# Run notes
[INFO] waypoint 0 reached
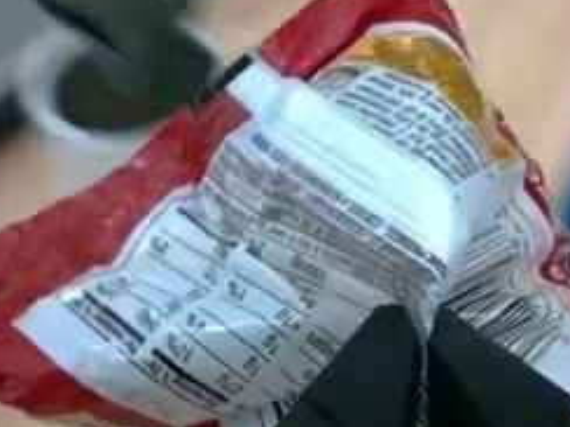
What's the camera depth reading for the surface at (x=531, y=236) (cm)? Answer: 13.1 cm
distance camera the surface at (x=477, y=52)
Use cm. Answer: 50.4 cm
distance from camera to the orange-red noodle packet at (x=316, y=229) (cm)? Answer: 11.7 cm
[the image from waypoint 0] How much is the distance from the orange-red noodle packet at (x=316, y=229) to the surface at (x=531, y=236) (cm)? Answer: 4.1 cm
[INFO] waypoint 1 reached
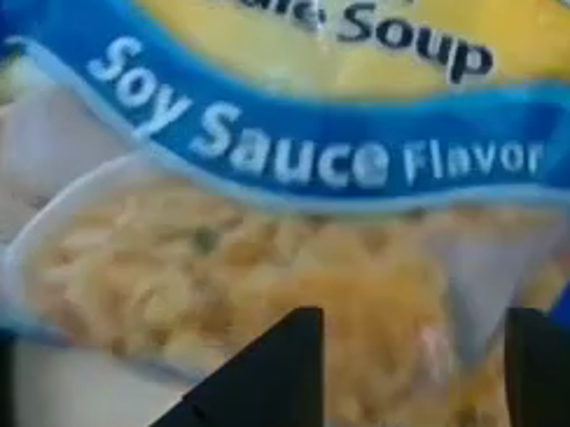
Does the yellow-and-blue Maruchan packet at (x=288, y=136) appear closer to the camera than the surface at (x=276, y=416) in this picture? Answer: no
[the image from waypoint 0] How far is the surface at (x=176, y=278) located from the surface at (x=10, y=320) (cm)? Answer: 2.6 cm
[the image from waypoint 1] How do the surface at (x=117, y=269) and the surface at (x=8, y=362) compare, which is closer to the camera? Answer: the surface at (x=117, y=269)
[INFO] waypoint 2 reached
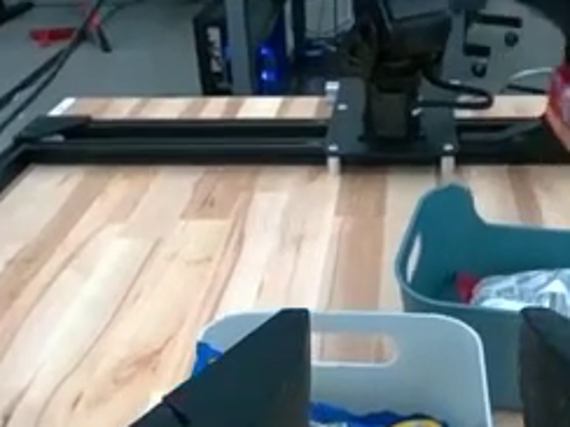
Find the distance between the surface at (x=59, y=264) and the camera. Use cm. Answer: 61.1 cm
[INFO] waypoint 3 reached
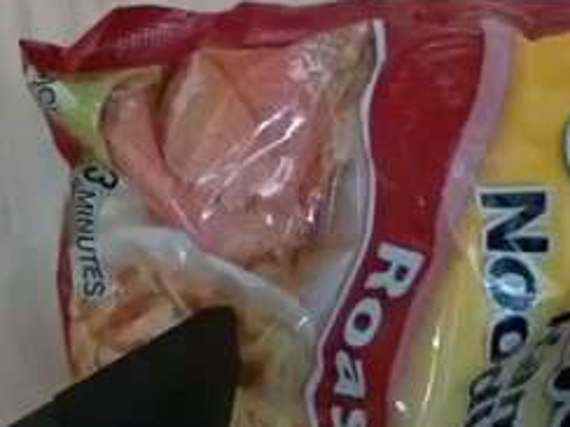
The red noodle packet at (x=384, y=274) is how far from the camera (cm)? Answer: 9.3 cm
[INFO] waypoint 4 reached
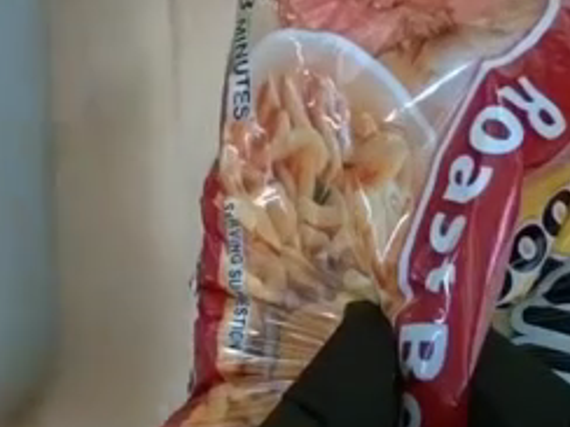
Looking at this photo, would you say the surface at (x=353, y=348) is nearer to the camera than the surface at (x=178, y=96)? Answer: yes
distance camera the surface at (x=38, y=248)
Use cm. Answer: 20.0 cm
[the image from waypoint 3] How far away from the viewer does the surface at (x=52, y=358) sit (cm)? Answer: 14.4 cm
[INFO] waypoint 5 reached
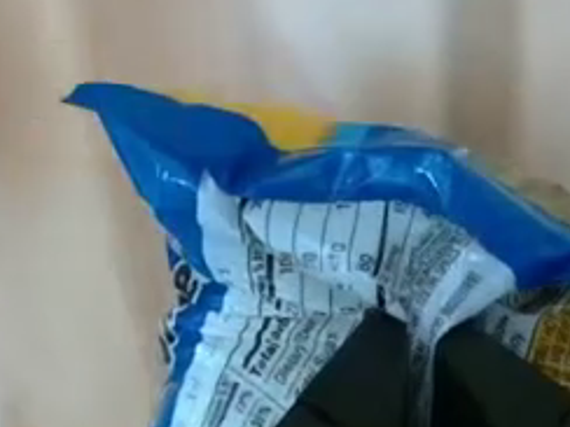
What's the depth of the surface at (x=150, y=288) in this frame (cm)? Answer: 21.8 cm
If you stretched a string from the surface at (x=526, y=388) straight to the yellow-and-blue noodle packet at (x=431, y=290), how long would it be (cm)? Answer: 2.5 cm
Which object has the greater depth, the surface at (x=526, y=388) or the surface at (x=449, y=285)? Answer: the surface at (x=449, y=285)
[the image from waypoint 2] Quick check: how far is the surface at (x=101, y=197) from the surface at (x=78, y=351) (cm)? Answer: 23.0 cm
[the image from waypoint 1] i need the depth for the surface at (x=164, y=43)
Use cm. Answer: 15.0 cm
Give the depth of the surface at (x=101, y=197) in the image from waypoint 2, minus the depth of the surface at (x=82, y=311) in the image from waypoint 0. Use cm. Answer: 59.4 cm
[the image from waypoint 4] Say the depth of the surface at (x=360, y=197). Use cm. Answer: 9.7 cm
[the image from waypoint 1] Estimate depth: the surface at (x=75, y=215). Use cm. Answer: 15.0 cm
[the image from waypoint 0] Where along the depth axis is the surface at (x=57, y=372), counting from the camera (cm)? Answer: 11.4 cm
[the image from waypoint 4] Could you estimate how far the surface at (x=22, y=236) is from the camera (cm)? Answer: 19.3 cm
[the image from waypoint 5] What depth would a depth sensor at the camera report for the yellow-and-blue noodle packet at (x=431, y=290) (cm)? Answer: 10.0 cm
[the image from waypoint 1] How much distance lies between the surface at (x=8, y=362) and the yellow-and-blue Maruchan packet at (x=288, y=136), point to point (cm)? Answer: 9.6 cm
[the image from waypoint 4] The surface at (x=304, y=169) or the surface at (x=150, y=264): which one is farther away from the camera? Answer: the surface at (x=150, y=264)
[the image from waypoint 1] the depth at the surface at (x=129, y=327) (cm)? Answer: 14.7 cm
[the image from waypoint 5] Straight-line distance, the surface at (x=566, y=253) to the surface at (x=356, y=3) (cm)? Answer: 9.8 cm
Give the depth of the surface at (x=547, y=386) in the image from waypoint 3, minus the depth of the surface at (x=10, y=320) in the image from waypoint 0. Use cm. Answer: -2.3 cm
